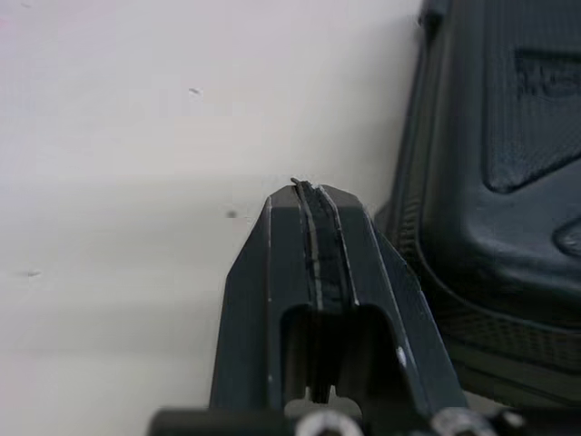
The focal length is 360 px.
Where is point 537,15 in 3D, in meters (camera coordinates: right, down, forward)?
(0.076, -0.061, 0.108)

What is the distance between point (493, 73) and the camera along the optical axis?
97 mm

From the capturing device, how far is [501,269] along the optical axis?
65mm

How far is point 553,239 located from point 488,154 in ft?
0.074

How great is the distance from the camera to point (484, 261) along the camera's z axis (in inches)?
2.61

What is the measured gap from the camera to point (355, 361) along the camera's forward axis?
0.061 metres

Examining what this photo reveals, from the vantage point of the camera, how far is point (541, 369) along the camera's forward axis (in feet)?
0.231

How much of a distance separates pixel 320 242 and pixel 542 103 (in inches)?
2.74

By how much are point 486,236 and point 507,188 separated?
0.044ft

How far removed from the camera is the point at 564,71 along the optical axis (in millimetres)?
94

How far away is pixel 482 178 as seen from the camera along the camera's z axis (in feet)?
0.248

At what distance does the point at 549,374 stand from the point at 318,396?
0.047m

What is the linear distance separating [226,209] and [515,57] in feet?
0.326

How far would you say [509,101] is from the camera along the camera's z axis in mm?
89

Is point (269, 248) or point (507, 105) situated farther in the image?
point (507, 105)

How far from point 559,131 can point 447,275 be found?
4.5 centimetres

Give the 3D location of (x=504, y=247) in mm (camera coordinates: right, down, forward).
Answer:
(40, 6, 66)

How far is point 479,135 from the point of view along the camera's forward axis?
0.083 metres

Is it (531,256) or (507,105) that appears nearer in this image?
(531,256)

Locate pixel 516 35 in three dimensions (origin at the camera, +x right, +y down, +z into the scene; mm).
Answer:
(68, -53, 106)
